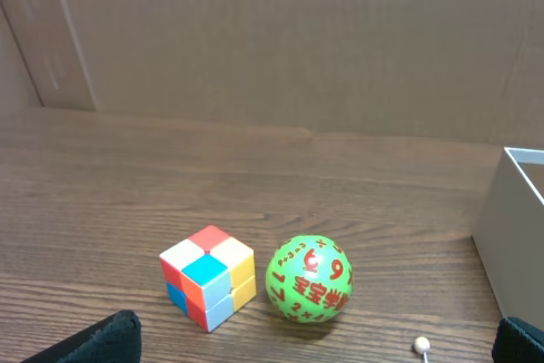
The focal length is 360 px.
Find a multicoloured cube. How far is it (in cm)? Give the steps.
Location: (209, 262)
Edges: (174, 302), (245, 245)
Span in pixels = sqrt((245 - 174)^2 + (302 - 245)^2) = 91 px
True span ≈ 7.0 cm
Depth = focal length * true span / span in pixels = 360 * 7.0 / 91 = 27.7 cm
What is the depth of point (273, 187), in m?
0.44
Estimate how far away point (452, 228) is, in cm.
39.4
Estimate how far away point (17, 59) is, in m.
0.57
